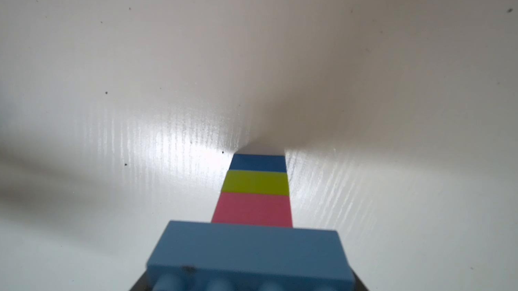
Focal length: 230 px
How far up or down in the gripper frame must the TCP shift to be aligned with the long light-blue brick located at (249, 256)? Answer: Jog 3.2 cm up.
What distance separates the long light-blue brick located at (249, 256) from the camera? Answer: 6.5 cm, roughly.
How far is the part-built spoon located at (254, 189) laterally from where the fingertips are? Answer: Maybe 0.5 cm right.
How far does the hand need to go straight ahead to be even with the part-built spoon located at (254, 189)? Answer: Something like 2.4 cm.
